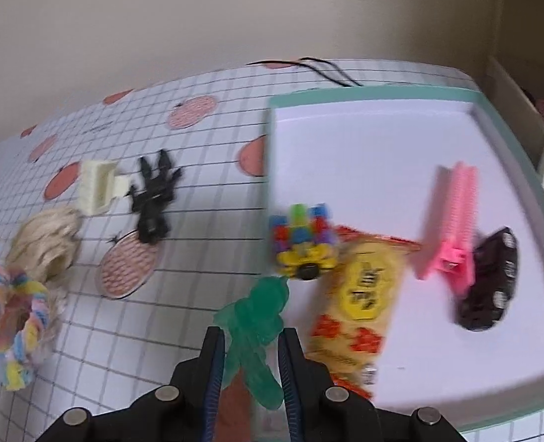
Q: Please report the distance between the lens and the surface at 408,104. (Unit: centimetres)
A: Roughly 28.1 centimetres
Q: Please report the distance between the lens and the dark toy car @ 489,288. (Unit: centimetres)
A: Roughly 14.7 centimetres
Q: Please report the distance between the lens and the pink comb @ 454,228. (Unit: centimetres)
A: Roughly 17.8 centimetres
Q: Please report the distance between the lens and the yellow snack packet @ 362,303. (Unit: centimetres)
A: Roughly 16.0 centimetres
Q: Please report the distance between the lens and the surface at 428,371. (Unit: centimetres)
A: Roughly 15.2 centimetres
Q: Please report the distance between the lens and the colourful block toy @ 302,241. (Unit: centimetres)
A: Roughly 17.7 centimetres
